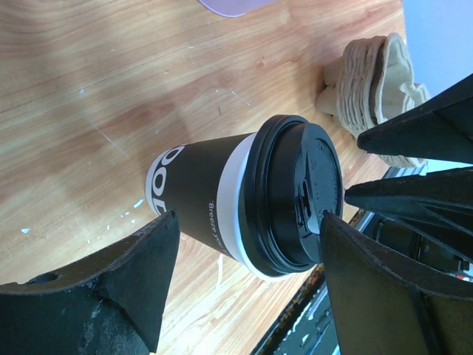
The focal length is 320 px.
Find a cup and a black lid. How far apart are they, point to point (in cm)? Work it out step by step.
Cup: pixel (250, 186), depth ≈ 15.1 cm
Black lid: pixel (293, 180), depth ≈ 14.9 cm
Gap in the image plane ≈ 2.1 cm
Depth gap = 15.1 - 14.9 = 0.2 cm
Total distance = √(gap in the image plane² + depth gap²) = √(2.1² + 0.2²) = 2.1 cm
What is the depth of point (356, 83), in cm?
32.9
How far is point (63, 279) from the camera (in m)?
0.071
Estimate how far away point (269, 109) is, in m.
0.327
